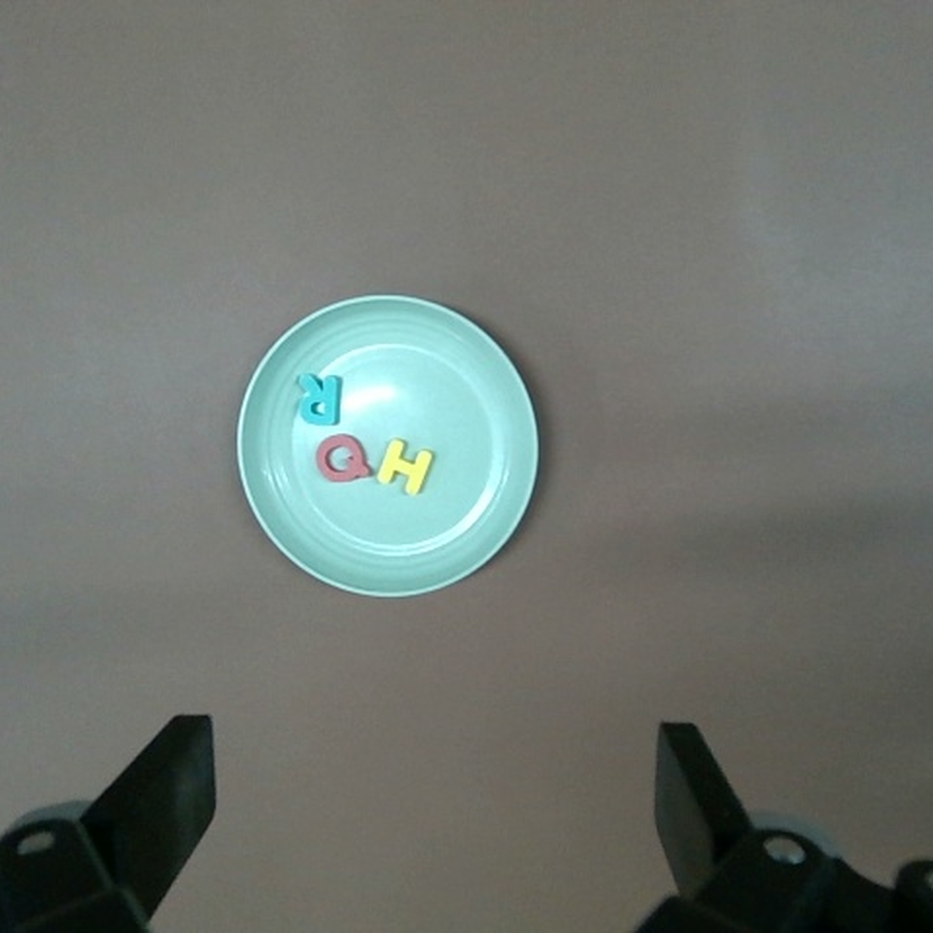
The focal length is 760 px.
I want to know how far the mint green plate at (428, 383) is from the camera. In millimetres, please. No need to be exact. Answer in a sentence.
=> Looking through the camera, the mint green plate at (428, 383) is about 511 mm away.
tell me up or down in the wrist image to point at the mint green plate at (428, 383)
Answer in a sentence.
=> The gripper, to aim squarely at the mint green plate at (428, 383), must move in the image up.
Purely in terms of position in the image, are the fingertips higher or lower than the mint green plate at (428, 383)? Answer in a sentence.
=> The fingertips are lower in the image.
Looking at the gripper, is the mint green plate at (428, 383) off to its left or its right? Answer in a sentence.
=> With respect to the fingers, the mint green plate at (428, 383) is located on the left.
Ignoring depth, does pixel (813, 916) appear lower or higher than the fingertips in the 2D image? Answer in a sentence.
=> Pixel (813, 916) is lower in the 2D image.
